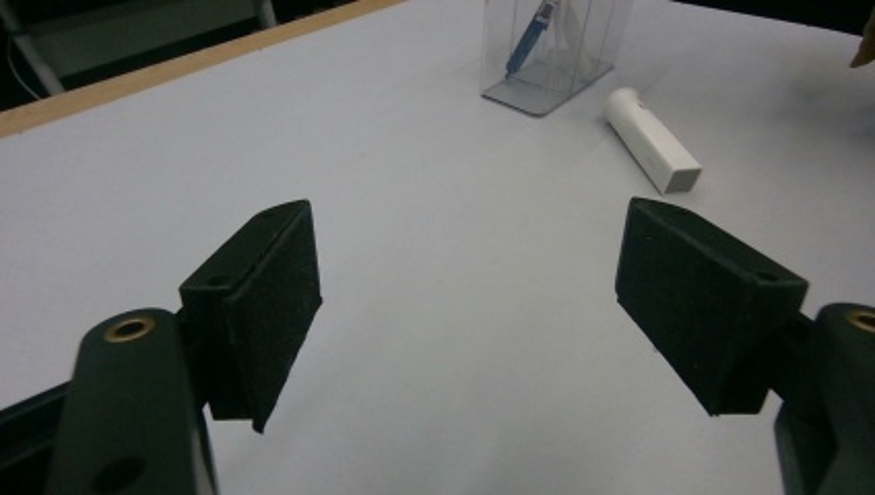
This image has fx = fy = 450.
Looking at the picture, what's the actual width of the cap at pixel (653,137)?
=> 25mm.
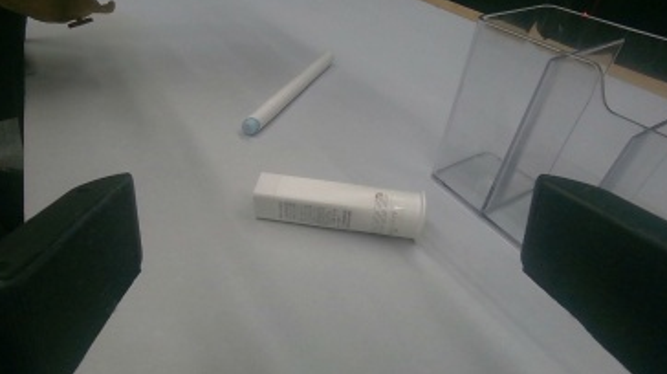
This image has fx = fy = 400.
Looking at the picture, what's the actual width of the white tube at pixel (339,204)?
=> 23mm.
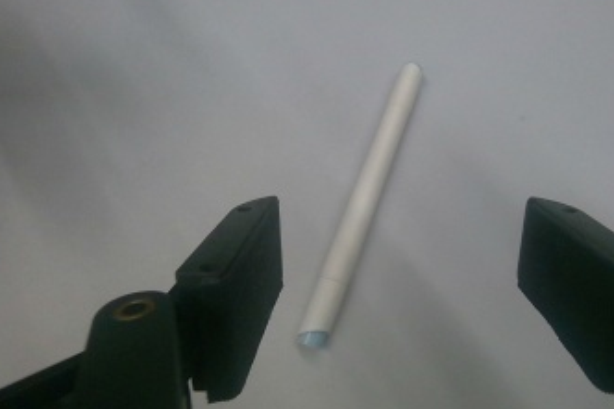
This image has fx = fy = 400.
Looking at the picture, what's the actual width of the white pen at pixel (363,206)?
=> 14mm.
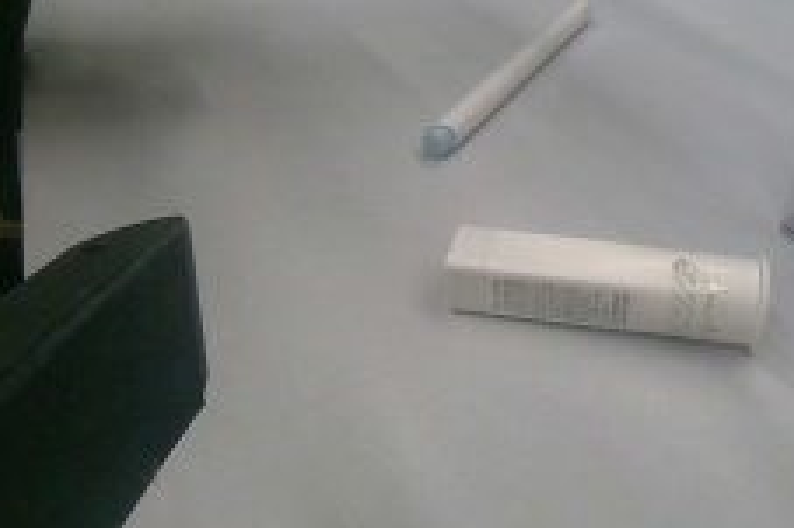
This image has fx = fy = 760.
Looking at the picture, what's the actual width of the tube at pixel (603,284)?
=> 25mm.
